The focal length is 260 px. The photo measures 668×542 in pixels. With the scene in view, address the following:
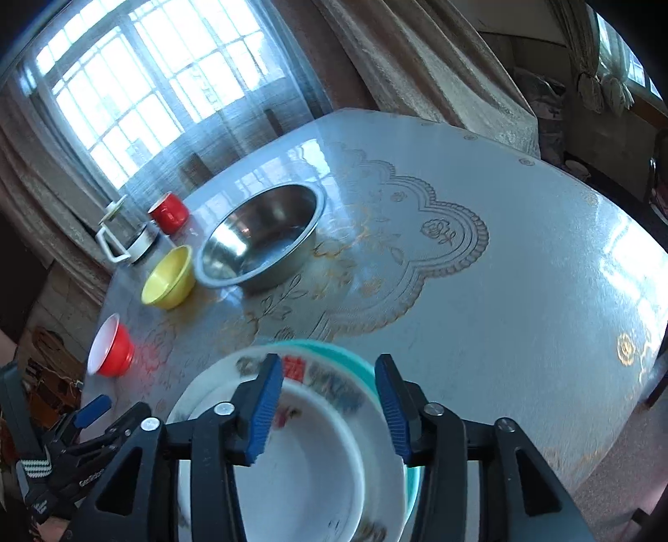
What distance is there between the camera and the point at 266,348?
18.5 cm

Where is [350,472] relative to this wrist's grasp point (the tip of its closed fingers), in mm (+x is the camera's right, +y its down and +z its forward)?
(11, 64, -13)

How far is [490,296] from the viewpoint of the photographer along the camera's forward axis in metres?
0.183

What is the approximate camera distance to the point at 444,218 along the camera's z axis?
0.252 meters

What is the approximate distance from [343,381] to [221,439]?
9.8 centimetres

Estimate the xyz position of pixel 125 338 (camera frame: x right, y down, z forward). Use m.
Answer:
(-0.324, 0.076, 0.312)

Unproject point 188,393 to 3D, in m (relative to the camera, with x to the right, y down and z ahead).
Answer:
(-0.120, 0.088, 0.185)

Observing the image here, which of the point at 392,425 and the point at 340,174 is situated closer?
the point at 392,425

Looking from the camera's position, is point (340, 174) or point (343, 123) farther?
point (343, 123)

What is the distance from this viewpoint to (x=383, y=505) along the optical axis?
0.097 meters

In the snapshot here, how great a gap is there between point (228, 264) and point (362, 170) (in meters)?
0.249

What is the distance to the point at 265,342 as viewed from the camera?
0.792 ft

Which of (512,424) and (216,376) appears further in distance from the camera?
(216,376)

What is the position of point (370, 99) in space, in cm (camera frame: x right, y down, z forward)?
(16.3, -75.3, 79.5)

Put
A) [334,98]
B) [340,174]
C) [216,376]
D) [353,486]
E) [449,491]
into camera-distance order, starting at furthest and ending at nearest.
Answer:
[334,98], [340,174], [216,376], [353,486], [449,491]

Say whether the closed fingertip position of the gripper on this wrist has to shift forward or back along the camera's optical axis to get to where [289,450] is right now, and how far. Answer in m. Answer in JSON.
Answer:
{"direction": "forward", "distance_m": 0.024}

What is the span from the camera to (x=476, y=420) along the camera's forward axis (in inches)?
5.32

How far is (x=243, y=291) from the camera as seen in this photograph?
0.989 ft

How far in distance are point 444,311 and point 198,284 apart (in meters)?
0.336

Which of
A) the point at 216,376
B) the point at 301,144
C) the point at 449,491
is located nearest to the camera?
the point at 449,491

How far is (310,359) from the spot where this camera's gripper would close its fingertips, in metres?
0.041

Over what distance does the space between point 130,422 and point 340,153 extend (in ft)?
1.707

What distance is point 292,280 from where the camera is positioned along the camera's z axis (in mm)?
280

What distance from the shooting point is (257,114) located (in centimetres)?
84.2

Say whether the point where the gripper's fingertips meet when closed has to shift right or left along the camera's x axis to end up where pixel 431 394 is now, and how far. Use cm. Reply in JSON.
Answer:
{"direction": "right", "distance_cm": 7.1}

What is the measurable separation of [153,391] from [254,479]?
0.673ft

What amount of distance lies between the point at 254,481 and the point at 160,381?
20.2cm
